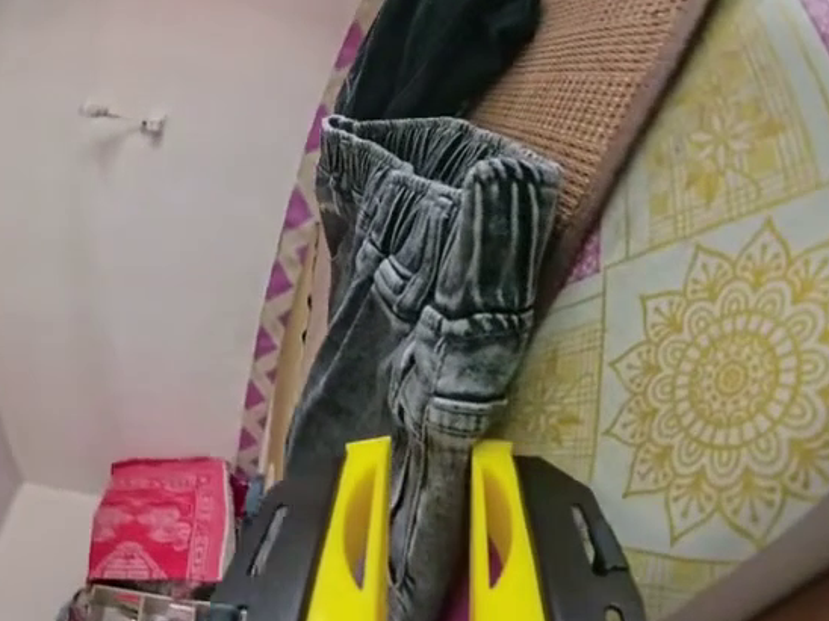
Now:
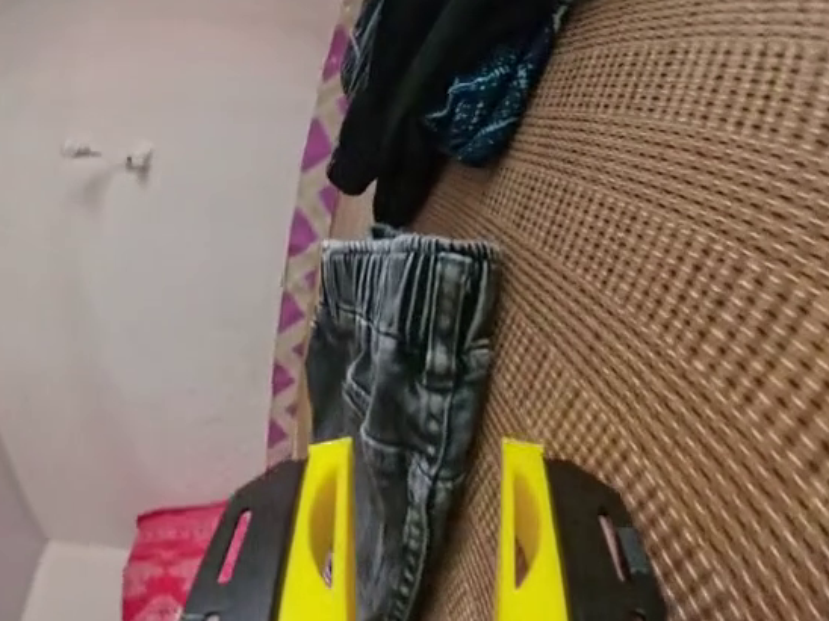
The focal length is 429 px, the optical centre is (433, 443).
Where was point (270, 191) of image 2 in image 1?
[274, 167]
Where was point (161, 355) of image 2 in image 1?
[153, 311]
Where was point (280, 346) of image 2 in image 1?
[266, 313]
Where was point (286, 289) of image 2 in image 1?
[278, 260]
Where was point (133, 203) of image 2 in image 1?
[144, 166]
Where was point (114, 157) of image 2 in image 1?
[130, 121]
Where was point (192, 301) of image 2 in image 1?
[189, 262]
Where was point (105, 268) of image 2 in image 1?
[110, 222]
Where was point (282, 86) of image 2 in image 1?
[297, 71]
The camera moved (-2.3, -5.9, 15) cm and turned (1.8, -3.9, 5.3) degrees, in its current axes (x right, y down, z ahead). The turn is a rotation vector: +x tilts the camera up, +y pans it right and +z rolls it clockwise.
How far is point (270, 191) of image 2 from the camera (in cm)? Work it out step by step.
Match in image 1: (274, 167)
Lens distortion: too large to triangulate
Depth ≈ 153.7 cm
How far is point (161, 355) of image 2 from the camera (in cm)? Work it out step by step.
Match in image 1: (153, 311)
Lens distortion: too large to triangulate
Depth ≈ 190.8 cm
